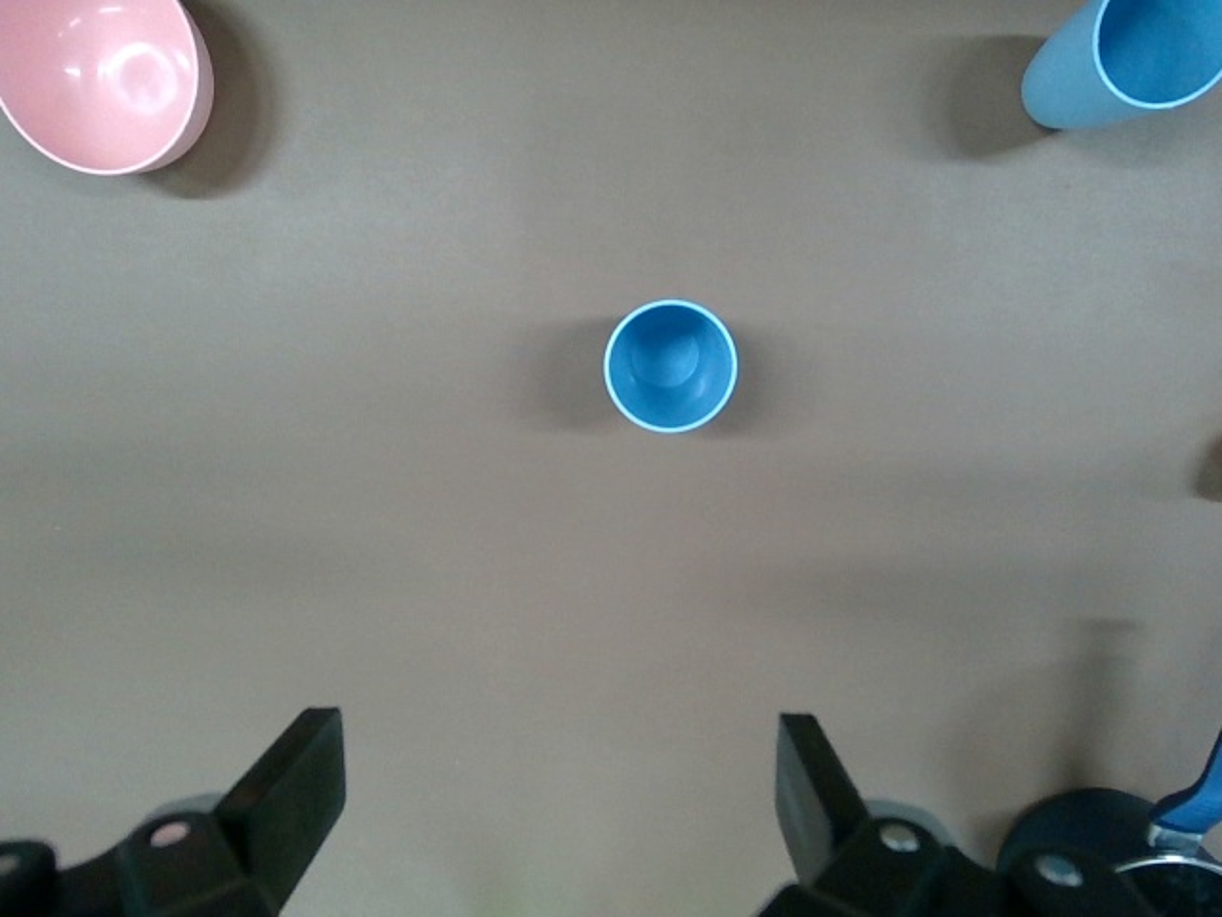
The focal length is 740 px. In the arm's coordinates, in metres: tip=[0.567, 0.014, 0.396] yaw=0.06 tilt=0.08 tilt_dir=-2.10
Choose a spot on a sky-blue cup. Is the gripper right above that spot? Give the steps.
Sky-blue cup: pixel (673, 358)
Going straight down, the gripper lands at: (620, 443)
Error right in the image ≈ 0.040 m
Error up in the image ≈ 0.063 m
Image right, in the arm's axes = (cos(yaw), sin(yaw)) = (cos(0.06), sin(0.06)) = (0.998, 0.060)
Image up, in the arm's axes = (-sin(yaw), cos(yaw)) = (-0.060, 0.998)
Move = error right × image right + error up × image up = 0.040 × (0.998, 0.060) + 0.063 × (-0.060, 0.998) = (0.036, 0.065) m
New position = tip + move = (0.567, 0.014) + (0.036, 0.065) = (0.603, 0.079) m
Length of the move = √(0.036² + 0.065²) = 0.074 m
Lined up (within 0.02 m)? 0.074 ≥ 0.02, so no
